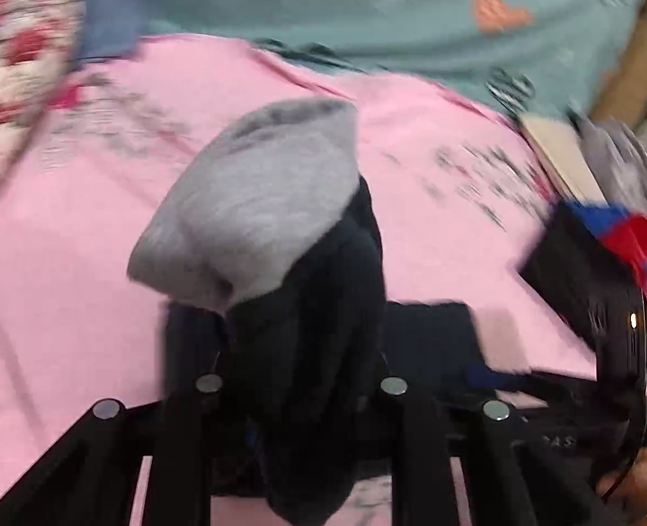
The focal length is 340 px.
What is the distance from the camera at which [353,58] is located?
577 millimetres

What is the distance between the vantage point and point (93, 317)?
0.246 m

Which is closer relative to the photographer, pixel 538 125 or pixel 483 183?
pixel 483 183

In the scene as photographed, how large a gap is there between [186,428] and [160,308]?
0.237 m

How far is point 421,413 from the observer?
72 mm

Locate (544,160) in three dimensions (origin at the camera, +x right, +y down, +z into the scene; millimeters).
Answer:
(533, -228, 663)

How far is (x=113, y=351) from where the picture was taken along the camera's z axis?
238mm

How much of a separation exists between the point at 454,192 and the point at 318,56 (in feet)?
1.158

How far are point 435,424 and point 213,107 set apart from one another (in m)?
0.480

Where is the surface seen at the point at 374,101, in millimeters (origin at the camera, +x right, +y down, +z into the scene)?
(93, -278, 539)

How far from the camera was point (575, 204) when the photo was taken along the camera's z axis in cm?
55.3

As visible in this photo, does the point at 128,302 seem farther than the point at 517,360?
No

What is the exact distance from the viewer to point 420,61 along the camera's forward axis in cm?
61.3

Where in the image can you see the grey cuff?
(255, 198)

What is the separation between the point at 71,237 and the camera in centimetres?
27.4

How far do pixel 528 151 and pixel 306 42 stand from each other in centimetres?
56.2

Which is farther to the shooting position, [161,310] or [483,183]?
[483,183]

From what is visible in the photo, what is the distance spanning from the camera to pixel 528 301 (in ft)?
1.337
